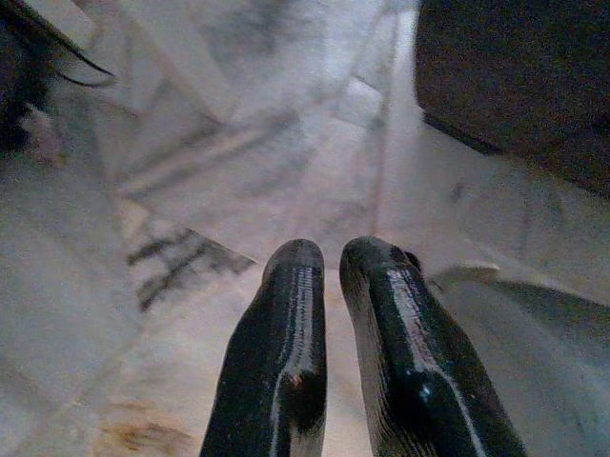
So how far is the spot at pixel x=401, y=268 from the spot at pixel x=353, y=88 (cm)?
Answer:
Roughly 65.4 cm.
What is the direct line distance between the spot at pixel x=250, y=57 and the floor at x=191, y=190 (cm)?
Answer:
That's roughly 26.3 cm.
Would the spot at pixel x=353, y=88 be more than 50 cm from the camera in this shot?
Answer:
yes
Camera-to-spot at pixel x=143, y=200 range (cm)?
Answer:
That's 68.5 cm.
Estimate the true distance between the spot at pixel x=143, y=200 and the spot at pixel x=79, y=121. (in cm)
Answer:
~22.8 cm
